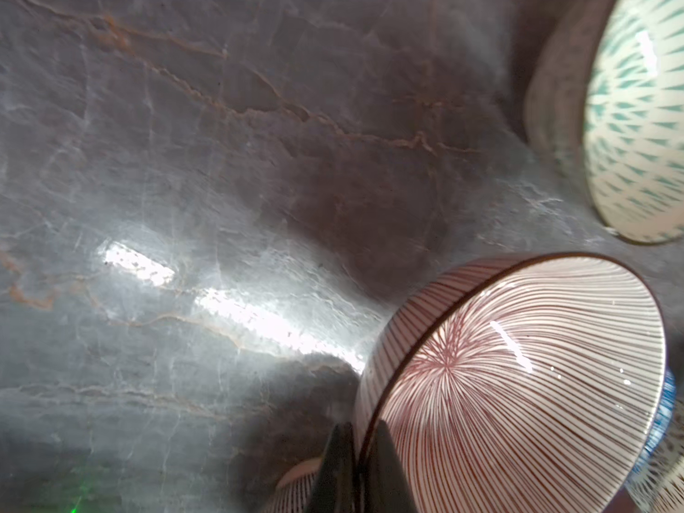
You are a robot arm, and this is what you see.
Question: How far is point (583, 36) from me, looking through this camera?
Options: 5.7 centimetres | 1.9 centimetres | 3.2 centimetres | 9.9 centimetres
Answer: 9.9 centimetres

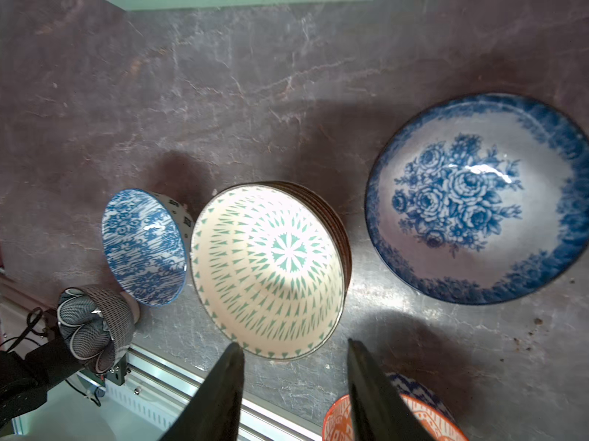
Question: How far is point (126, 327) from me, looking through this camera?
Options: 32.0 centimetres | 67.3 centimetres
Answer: 32.0 centimetres

